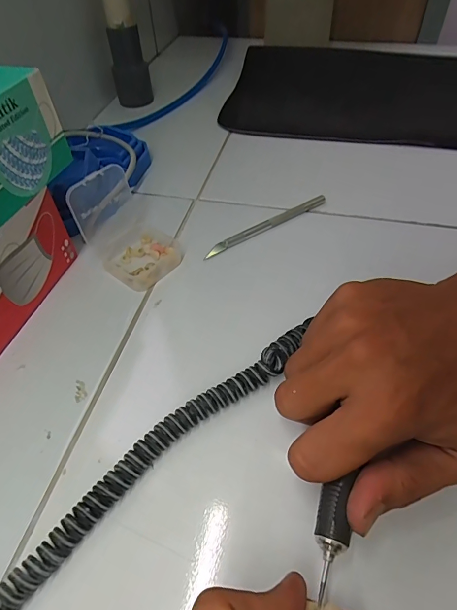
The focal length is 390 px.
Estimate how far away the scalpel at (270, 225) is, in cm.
36.0
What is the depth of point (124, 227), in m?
0.29
